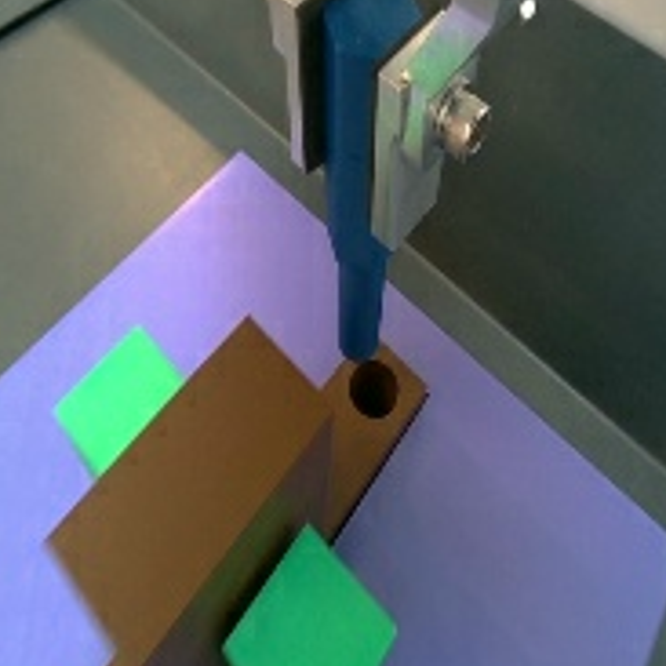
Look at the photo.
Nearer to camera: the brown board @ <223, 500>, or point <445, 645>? the brown board @ <223, 500>
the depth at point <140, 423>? 16 centimetres
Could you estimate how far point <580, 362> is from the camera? 29 centimetres
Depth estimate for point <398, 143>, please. 12 centimetres
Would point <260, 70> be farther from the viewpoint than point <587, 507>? yes
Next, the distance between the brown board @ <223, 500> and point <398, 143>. 7 centimetres
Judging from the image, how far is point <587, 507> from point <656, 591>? 3 centimetres
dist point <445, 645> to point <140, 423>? 11 centimetres
